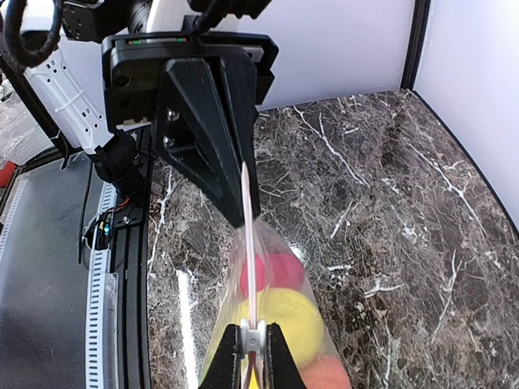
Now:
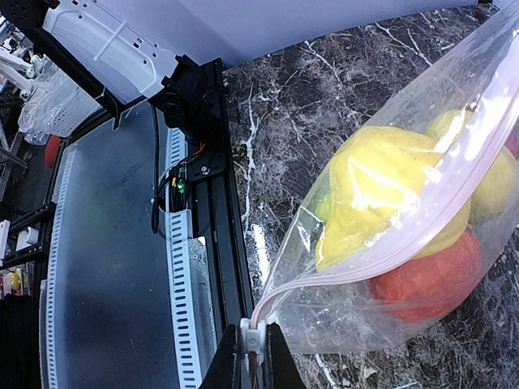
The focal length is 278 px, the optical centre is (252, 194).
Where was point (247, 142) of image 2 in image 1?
[162, 201]
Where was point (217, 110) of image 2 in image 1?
[145, 170]
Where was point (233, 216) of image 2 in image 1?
[141, 260]
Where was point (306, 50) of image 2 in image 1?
hidden
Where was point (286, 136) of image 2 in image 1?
[193, 201]
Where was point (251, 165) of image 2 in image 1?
[162, 221]
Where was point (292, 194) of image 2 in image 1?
[188, 248]
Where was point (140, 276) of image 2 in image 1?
[65, 298]
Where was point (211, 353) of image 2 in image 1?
[112, 366]
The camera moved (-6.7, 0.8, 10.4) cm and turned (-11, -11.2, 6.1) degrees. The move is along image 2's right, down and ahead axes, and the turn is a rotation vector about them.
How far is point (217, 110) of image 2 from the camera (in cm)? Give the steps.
In image 1: (145, 170)
Lens distortion: too large to triangulate
Depth by eye ≈ 49.4 cm
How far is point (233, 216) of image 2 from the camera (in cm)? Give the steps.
In image 1: (141, 260)
Lens distortion: too large to triangulate
Depth by eye ≈ 40.7 cm
